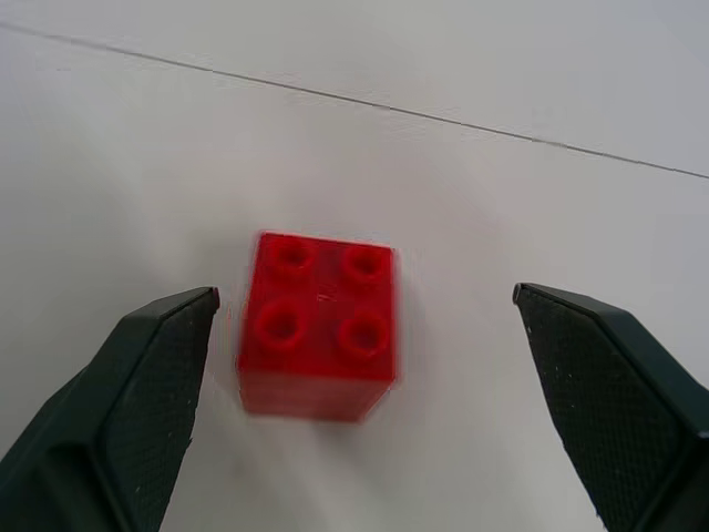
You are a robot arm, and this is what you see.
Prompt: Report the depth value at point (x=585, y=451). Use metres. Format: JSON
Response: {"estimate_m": 0.074}

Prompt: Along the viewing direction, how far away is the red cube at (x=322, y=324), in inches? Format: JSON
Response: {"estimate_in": 3.6}

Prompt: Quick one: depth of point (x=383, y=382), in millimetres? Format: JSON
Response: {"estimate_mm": 87}

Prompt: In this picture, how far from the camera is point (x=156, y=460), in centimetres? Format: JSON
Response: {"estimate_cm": 6.8}

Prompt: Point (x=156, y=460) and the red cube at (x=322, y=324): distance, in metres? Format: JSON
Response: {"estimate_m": 0.038}

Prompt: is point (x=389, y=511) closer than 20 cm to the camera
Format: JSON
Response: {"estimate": true}

